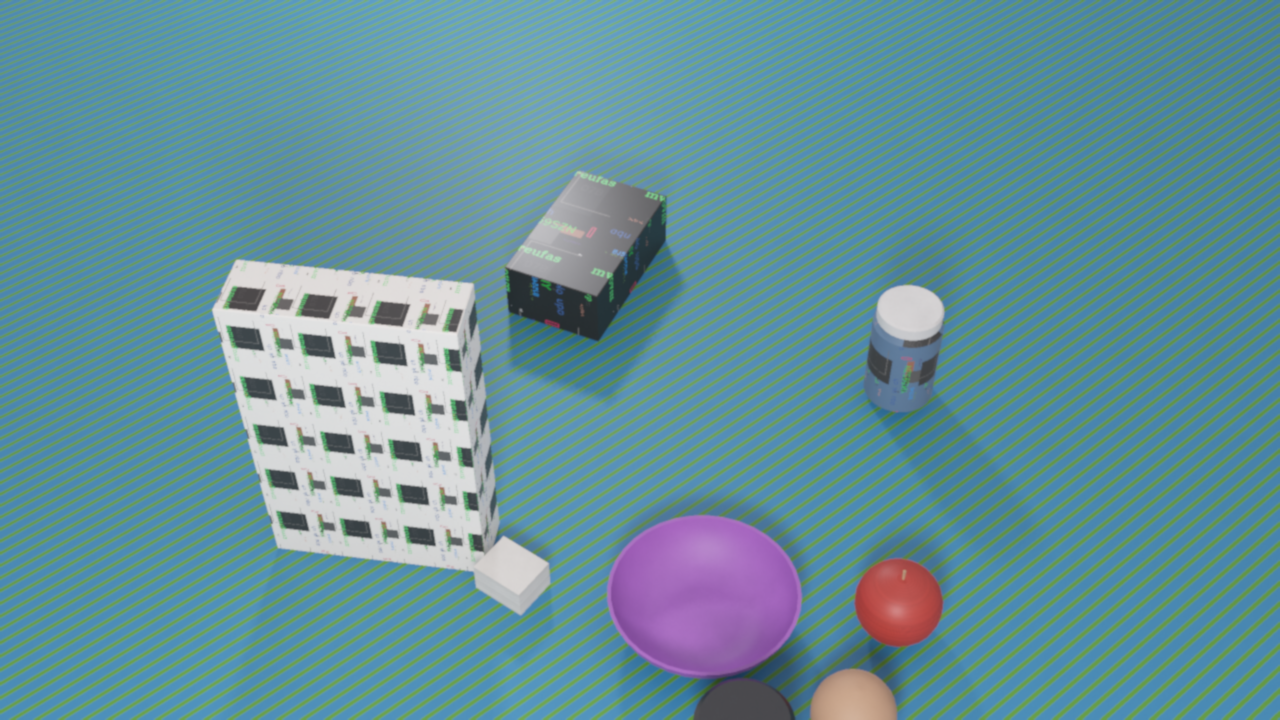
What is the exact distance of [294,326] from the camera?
117.5cm

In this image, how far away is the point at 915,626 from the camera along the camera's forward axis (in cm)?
127.2

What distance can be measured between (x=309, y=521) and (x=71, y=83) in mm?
781

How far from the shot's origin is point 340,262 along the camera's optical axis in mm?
1639

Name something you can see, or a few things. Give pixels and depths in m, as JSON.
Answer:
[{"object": "box", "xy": [586, 255], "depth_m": 1.553}, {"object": "jar", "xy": [904, 348], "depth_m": 1.425}]

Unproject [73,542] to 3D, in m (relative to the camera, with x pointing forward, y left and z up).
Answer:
(1.390, 0.495, -0.159)

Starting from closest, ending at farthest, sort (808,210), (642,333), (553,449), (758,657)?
(758,657), (553,449), (642,333), (808,210)

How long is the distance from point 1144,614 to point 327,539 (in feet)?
2.28

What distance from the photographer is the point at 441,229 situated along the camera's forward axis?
5.491ft

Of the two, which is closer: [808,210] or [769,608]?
[769,608]

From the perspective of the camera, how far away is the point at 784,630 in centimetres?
129.2

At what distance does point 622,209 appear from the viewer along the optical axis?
5.251 ft

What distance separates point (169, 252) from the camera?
64.97 inches

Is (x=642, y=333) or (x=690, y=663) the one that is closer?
(x=690, y=663)

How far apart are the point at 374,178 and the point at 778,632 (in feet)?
2.38

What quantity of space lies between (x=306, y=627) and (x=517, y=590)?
0.591ft

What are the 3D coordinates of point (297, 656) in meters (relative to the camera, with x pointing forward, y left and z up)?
(1.309, 0.282, -0.244)

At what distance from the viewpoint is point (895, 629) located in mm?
1273
